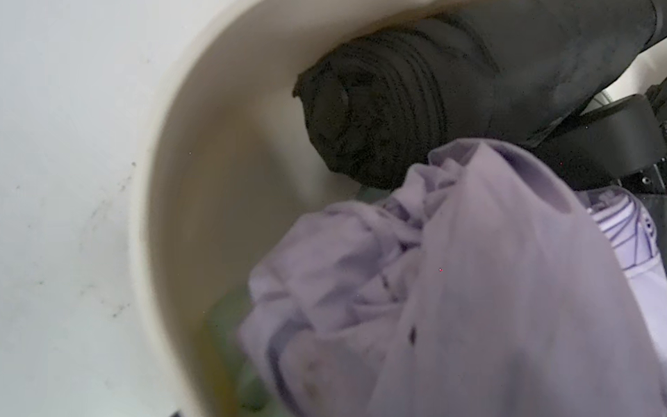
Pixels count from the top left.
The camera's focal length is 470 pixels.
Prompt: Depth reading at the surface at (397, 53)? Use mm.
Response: roughly 115 millimeters

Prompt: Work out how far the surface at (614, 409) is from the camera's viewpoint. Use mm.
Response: roughly 76 millimeters

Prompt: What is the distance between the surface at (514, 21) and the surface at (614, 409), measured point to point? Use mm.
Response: roughly 93 millimeters

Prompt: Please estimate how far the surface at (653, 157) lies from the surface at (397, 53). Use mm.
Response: roughly 103 millimeters

